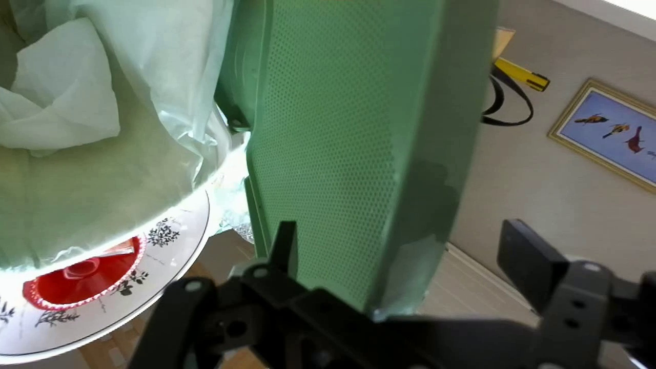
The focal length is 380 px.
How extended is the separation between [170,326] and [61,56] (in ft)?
0.893

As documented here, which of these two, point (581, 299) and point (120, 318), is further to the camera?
point (120, 318)

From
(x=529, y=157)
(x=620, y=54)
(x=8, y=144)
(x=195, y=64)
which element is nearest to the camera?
(x=195, y=64)

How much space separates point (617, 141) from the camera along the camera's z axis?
2.330 metres

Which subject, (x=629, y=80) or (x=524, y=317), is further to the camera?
(x=524, y=317)

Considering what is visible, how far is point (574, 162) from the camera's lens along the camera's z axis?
2477mm

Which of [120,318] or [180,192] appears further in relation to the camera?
[120,318]

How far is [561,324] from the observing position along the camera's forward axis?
8.4 centimetres

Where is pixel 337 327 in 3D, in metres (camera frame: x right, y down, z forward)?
(0.001, 0.031, 0.084)

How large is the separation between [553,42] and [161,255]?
8.638 feet

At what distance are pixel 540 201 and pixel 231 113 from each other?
2823mm

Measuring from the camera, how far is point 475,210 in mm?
2894

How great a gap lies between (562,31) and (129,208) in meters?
2.773

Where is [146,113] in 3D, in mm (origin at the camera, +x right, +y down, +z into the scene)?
(-149, -60, 303)

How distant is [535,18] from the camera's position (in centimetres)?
238.9

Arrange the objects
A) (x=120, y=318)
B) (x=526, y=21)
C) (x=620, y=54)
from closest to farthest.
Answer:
(x=120, y=318) → (x=620, y=54) → (x=526, y=21)

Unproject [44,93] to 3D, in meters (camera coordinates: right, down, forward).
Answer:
(-0.210, -0.069, 0.276)

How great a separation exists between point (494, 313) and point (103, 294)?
8.425 ft

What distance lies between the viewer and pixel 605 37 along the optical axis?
2.236m

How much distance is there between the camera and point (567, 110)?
2.422 metres

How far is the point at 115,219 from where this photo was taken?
0.280 meters

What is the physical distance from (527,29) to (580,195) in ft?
3.760

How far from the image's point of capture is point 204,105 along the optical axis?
248mm
